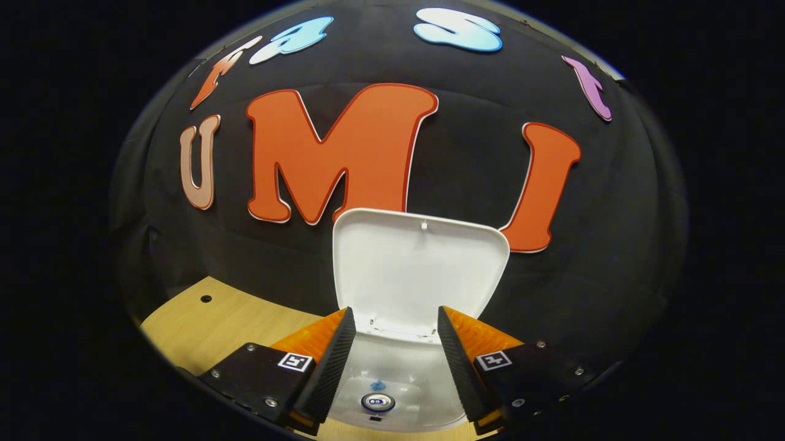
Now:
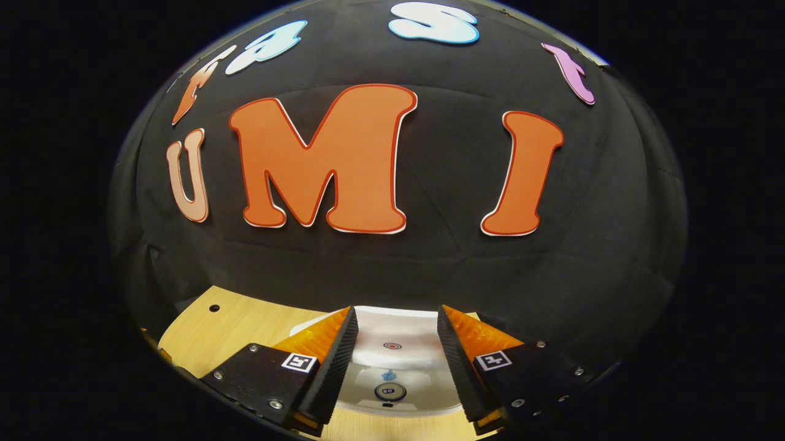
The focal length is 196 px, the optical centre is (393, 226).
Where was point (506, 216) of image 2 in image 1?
[519, 231]
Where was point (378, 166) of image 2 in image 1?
[392, 168]
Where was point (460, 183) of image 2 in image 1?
[474, 192]
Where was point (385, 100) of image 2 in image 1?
[405, 101]
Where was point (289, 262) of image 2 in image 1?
[289, 260]
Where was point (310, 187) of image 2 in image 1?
[320, 183]
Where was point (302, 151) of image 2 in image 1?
[315, 146]
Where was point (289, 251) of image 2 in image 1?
[290, 248]
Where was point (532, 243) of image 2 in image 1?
[541, 261]
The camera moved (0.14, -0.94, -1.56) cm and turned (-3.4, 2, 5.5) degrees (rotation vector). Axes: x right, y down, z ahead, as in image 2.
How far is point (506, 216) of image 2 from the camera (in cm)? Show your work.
Match in image 1: (519, 231)
Lens distortion: too large to triangulate
Depth by eye ≈ 33.4 cm
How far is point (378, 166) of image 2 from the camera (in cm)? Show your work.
Match in image 1: (392, 168)
Lens distortion: too large to triangulate
Depth by eye ≈ 28.8 cm
